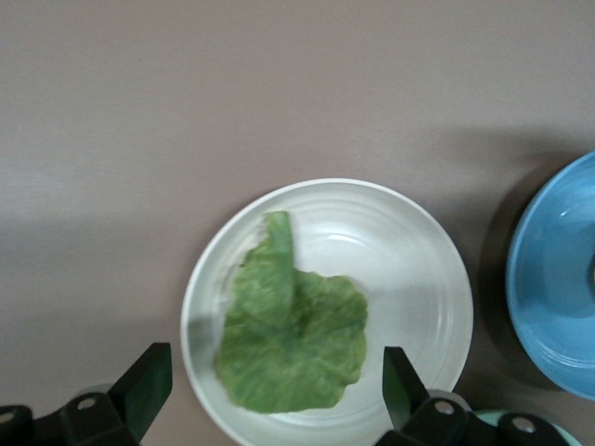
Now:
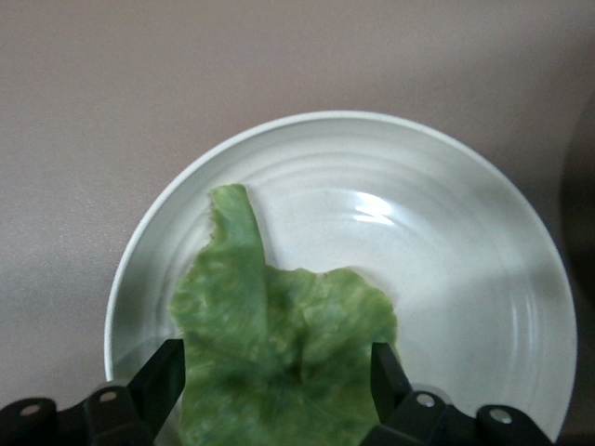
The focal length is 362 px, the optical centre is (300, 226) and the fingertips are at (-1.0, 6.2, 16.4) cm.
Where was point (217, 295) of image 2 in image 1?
[264, 281]
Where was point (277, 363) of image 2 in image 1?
[289, 331]
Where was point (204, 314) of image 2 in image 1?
[254, 293]
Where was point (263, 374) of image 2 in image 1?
[280, 337]
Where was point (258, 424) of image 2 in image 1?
[273, 367]
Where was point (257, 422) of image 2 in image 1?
[272, 365]
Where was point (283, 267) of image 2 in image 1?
[302, 269]
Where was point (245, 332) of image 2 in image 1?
[277, 308]
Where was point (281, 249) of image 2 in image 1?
[303, 257]
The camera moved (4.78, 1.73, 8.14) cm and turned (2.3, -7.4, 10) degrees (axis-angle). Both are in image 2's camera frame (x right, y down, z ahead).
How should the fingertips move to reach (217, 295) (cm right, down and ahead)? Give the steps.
Match in image 1: (264, 281)
Lens distortion: small
Corrected for the turn = (264, 281) rotated by (-2.3, 7.4, -10) degrees = (322, 297)
Parallax in x = 322 - 217 = 105 px
Pixels from centre = 322 - 300 = 22 px
Depth = (focal length × move right - pixels from centre × move ahead) / parallax = (362 × 4.78 - 22 × 8.14) / 105 = (1730.36 - 179.08) / 105 = 1551.28 / 105 = 14.8 cm
Right of the camera = (x - centre x) × depth / focal length = (217 - 300) × 14.8 / 362 = -3.4 cm
Down from the camera = (y - centre y) × depth / focal length = (295 - 226) × 14.8 / 362 = 2.8 cm
Offset = (right, down, depth) - fingertips = (-3.4, 2.8, 14.8) - (-1.0, 6.2, 16.4) = (-2.4, -3.4, -1.6) cm
Between the fingers? no
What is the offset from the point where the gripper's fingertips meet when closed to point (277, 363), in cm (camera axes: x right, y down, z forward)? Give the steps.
Match in image 1: (289, 331)
Lens distortion: small
Corrected for the turn = (289, 331) rotated by (-2.3, 7.4, -10) degrees = (356, 344)
Parallax in x = 356 - 277 = 79 px
Pixels from centre = 356 - 300 = 56 px
Depth = (focal length × move right - pixels from centre × move ahead) / parallax = (362 × 4.78 - 56 × 8.14) / 79 = (1730.36 - 455.84) / 79 = 1274.52 / 79 = 16.1 cm
Right of the camera = (x - centre x) × depth / focal length = (277 - 300) × 16.1 / 362 = -1.0 cm
Down from the camera = (y - centre y) × depth / focal length = (363 - 226) × 16.1 / 362 = 6.1 cm
Offset = (right, down, depth) - fingertips = (-1.0, 6.1, 16.1) - (-1.0, 6.2, 16.4) = (0.0, -0.1, -0.3) cm
Between the fingers? yes
